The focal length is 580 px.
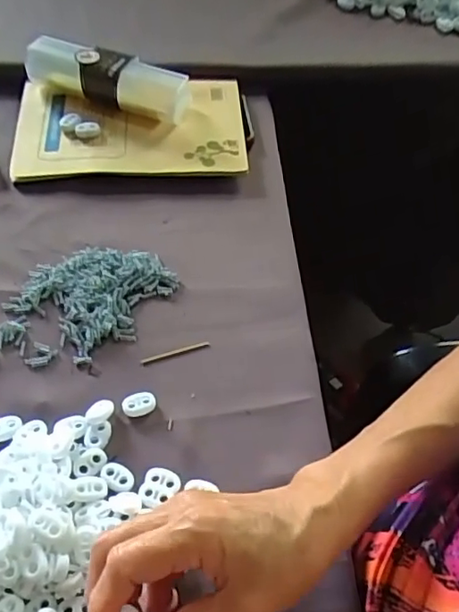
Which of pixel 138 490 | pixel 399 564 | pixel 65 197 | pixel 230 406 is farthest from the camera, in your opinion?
pixel 65 197

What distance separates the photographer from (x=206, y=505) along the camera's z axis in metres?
0.264

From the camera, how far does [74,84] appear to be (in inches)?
22.78

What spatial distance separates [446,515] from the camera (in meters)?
0.305

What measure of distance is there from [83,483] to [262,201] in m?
0.294

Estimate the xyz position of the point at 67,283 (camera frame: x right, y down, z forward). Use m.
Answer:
(-0.124, -0.016, 0.442)

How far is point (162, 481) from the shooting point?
34.8cm

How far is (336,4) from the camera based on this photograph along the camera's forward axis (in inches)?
27.95

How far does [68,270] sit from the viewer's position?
450 millimetres

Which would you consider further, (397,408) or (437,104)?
(437,104)

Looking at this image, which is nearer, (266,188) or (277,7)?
(266,188)

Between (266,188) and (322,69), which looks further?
(322,69)

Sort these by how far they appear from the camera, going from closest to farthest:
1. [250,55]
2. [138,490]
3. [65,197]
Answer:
1. [138,490]
2. [65,197]
3. [250,55]

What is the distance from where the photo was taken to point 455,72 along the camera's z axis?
0.635 meters

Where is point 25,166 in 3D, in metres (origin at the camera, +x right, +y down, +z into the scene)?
(-0.179, -0.120, 0.516)

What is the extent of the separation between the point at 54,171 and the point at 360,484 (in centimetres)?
37.9

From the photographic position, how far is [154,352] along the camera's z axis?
41.7cm

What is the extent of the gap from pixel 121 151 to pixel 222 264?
153 millimetres

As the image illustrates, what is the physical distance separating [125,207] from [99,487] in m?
0.258

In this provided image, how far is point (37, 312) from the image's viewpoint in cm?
43.1

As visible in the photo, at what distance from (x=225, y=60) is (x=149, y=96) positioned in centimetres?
11.6

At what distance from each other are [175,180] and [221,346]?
177mm

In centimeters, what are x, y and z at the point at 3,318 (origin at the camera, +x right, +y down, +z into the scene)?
(-16.8, 1.0, 42.5)
